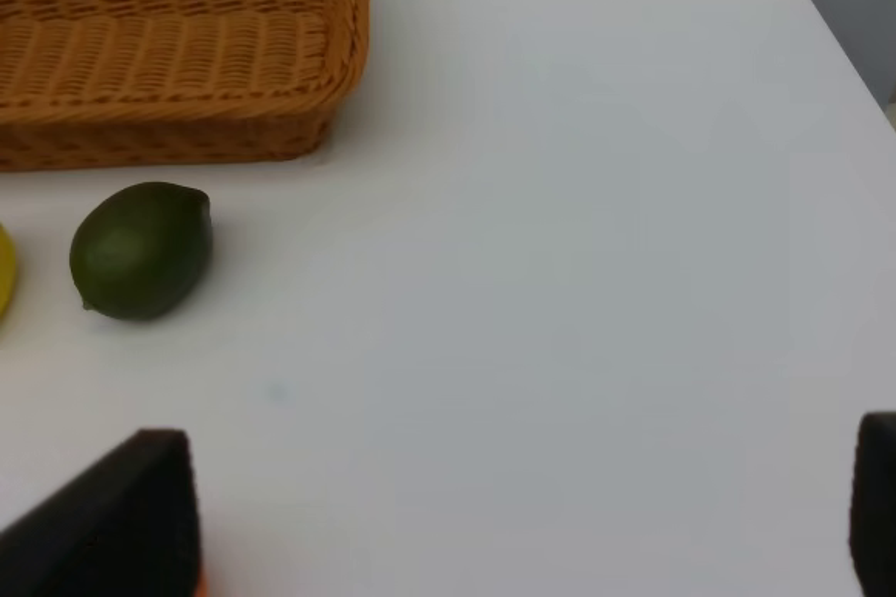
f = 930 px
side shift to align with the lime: 16.9cm to the left
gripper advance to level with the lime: 30.9cm
